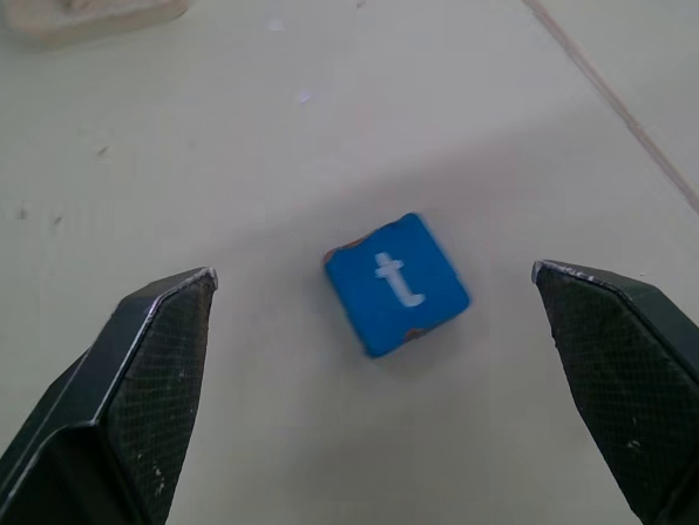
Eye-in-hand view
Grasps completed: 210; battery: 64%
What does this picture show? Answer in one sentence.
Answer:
A small blue block with a white letter t on it sits on a pale surface between the two black jaws of a gripper.
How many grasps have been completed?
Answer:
210 grasps have been completed.
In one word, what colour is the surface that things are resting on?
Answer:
White
Could you estimate how far the point located at (88, 2) is from the camera?
Answer:
Around 170 mm.
Give me the depth of the spot at (681, 405).
Answer:
That's 62 mm.
Can you estimate how far the point located at (88, 2) is from the spot at (204, 1)?
Answer:
approx 44 mm
which one is more distant the spot at (612, 433) or the spot at (432, 271)
Answer:
I'd go with the spot at (432, 271).
